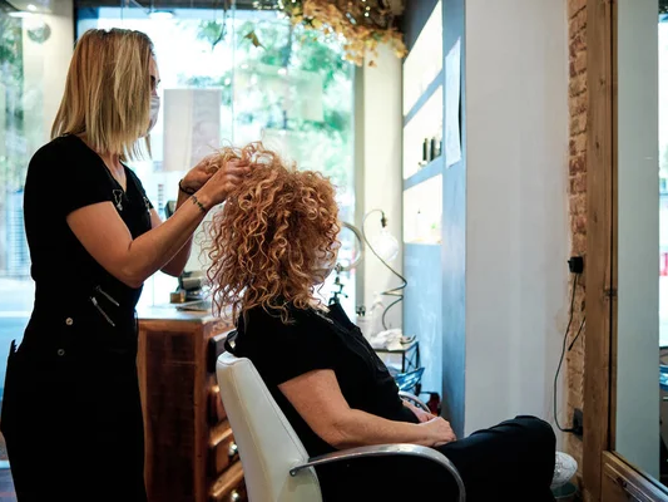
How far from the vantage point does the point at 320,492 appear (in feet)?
5.04

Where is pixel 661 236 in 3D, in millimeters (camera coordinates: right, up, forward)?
(1102, 49, 2222)

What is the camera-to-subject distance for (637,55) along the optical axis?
2.30 meters

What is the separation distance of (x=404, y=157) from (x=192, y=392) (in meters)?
3.14

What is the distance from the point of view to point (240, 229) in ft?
5.18

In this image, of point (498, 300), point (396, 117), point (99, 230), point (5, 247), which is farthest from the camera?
point (396, 117)

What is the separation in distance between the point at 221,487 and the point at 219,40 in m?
2.79

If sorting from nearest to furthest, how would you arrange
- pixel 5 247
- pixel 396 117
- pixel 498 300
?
pixel 498 300 → pixel 5 247 → pixel 396 117

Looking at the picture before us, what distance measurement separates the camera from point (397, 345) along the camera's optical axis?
141 inches

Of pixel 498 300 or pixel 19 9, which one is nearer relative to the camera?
pixel 498 300

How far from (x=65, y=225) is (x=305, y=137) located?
3961mm

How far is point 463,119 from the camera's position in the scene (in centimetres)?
281

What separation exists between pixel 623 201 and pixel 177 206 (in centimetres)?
161

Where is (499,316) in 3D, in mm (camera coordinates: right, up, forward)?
(703, -280, 2801)

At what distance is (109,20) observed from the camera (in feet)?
15.8

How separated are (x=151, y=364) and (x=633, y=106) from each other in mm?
1951

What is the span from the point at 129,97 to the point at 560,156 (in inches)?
76.5

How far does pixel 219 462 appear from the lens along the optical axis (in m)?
2.51

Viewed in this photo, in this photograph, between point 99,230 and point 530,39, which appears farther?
point 530,39

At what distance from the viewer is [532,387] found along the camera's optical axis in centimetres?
283

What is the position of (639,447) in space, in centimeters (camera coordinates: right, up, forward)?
(111, -71, 240)

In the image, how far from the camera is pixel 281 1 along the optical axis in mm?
4683

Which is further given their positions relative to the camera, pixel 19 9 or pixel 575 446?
pixel 19 9
